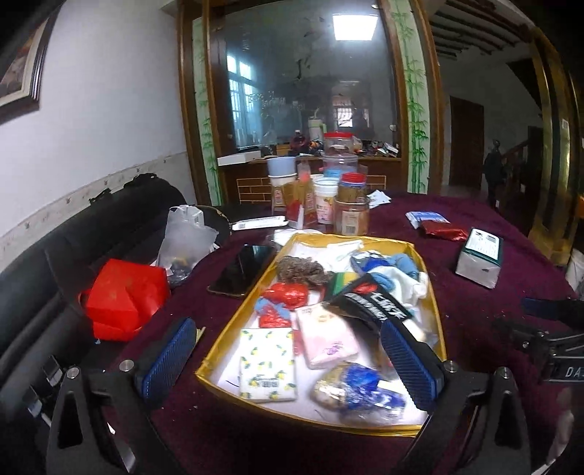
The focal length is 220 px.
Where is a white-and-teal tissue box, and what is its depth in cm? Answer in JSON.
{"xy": [479, 261], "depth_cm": 27.6}
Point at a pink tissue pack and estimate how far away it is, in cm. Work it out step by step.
Pixel: (324, 337)
Endpoints: (300, 341), (350, 327)
Span in the image = √((350 - 300)² + (341 - 327)²) = 52 px
Actual span ≈ 5.6 cm
Depth = focal length · actual span / span in the image = 220 · 5.6 / 52 = 23.7 cm
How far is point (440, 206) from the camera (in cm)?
62.7
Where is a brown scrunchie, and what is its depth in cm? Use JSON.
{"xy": [300, 270], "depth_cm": 31.9}
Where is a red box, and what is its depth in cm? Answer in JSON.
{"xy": [122, 298], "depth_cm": 57.8}
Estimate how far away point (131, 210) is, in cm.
100.9
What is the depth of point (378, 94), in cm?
110.5
